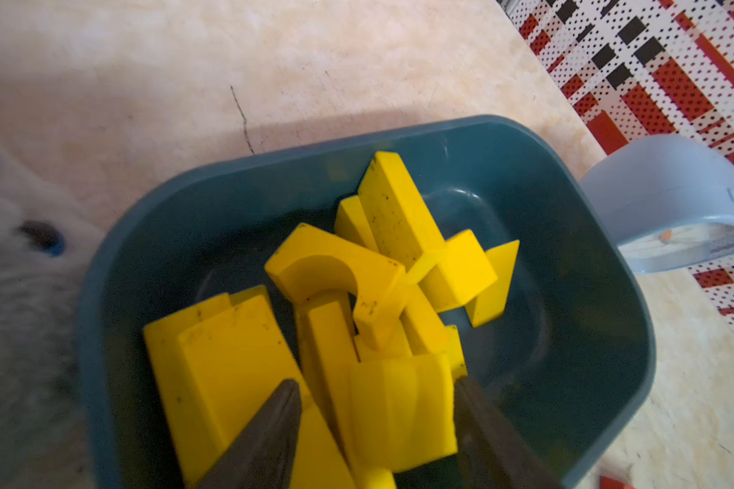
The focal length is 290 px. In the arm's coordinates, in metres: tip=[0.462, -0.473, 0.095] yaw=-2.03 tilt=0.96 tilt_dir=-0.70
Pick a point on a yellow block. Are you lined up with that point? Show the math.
Yellow block: at (486, 308)
Where the gripper would land if lowered straight down: (364, 391)
Error right in the image ≈ 0.099 m
Error up in the image ≈ 0.044 m
Image right, in the arm's axes = (cos(yaw), sin(yaw)) = (cos(-2.03), sin(-2.03)) = (-0.443, -0.896)
Image up, in the arm's axes = (-sin(yaw), cos(yaw)) = (0.896, -0.443)
Move = error right × image right + error up × image up = 0.099 × (-0.443, -0.896) + 0.044 × (0.896, -0.443) = (-0.004, -0.108) m
Target = tip + move = (0.462, -0.473) + (-0.004, -0.108) = (0.458, -0.581) m
Length of the move = √((-0.004)² + (-0.108)²) = 0.108 m
Lined up (within 0.02 m)? 0.108 ≥ 0.02, so no
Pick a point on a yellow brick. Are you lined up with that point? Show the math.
Yellow brick: at (315, 263)
Where the gripper would land if lowered straight down: (364, 391)
Error right in the image ≈ -0.019 m
Error up in the image ≈ 0.051 m
Image right, in the arm's axes = (cos(yaw), sin(yaw)) = (cos(-2.03), sin(-2.03)) = (-0.443, -0.896)
Image up, in the arm's axes = (-sin(yaw), cos(yaw)) = (0.896, -0.443)
Move = error right × image right + error up × image up = -0.019 × (-0.443, -0.896) + 0.051 × (0.896, -0.443) = (0.054, -0.006) m
Target = tip + move = (0.462, -0.473) + (0.054, -0.006) = (0.516, -0.479) m
Length of the move = √(0.054² + (-0.006)²) = 0.054 m
Lined up (within 0.02 m)? 0.054 ≥ 0.02, so no
